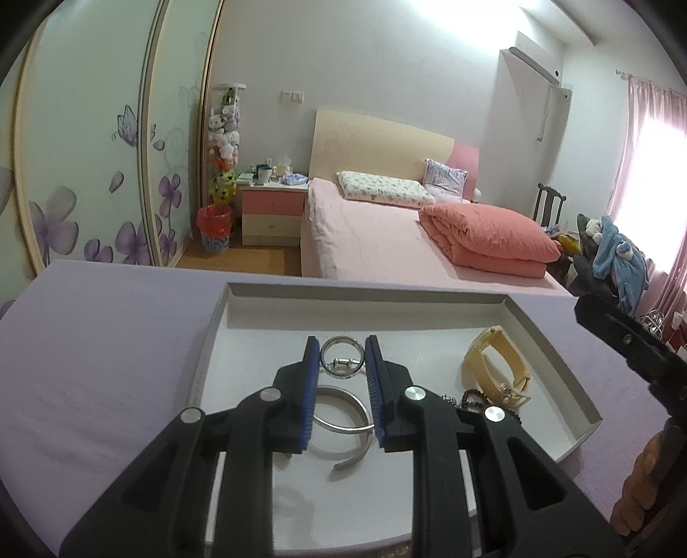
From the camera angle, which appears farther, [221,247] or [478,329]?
[221,247]

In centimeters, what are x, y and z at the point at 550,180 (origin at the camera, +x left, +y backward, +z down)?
(-241.6, -219.7, -115.7)

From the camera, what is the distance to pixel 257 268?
5.347 feet

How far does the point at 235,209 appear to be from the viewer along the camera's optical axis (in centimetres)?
181.0

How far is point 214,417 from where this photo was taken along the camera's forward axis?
0.229ft

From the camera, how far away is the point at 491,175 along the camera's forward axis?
85.69 inches

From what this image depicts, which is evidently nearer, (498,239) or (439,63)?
(498,239)

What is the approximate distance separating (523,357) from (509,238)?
102.9cm

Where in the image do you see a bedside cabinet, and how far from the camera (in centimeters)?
[273,210], 173.4 centimeters

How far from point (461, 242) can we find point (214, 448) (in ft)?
3.92

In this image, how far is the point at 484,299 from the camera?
28.8 cm

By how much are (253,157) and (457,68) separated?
1.92 m

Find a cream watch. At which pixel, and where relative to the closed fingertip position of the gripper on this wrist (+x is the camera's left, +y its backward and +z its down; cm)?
(498, 363), offset (-16.3, -10.1, 5.2)

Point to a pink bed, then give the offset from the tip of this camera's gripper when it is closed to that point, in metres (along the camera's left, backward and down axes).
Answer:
(387,232), offset (-0.220, -1.165, -0.275)

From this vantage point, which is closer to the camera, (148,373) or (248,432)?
(248,432)

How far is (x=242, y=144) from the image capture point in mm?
1733

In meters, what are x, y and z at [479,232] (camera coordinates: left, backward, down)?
(-0.598, -1.032, -0.209)

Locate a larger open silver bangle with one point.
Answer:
(344, 419)

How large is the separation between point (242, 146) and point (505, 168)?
2.47 meters

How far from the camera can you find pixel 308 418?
7.5 centimetres

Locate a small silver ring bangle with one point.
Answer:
[341, 363]

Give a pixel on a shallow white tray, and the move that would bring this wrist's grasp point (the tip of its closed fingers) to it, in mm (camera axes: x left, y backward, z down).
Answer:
[217,326], offset (100, -61, 2)

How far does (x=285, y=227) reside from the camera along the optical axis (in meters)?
1.81
